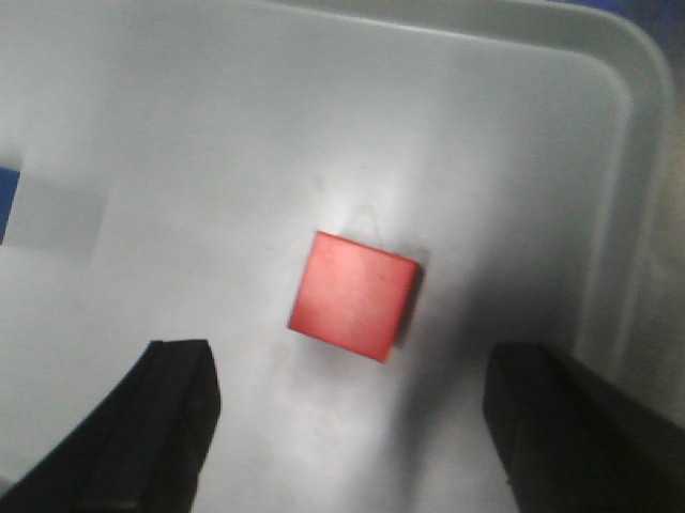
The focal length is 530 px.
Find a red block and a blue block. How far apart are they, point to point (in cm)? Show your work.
Red block: pixel (355, 285), depth ≈ 17.5 cm
Blue block: pixel (8, 176), depth ≈ 25.1 cm
Offset in the image plane ≈ 16.8 cm
Depth offset = 25.1 - 17.5 = 7.6 cm
Straight-line distance = √(offset in the image plane² + depth offset²) = √(16.8² + 7.6²) = 18.4 cm
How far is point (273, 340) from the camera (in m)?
0.225
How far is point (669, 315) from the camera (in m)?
0.193
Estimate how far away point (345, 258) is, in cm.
17.6
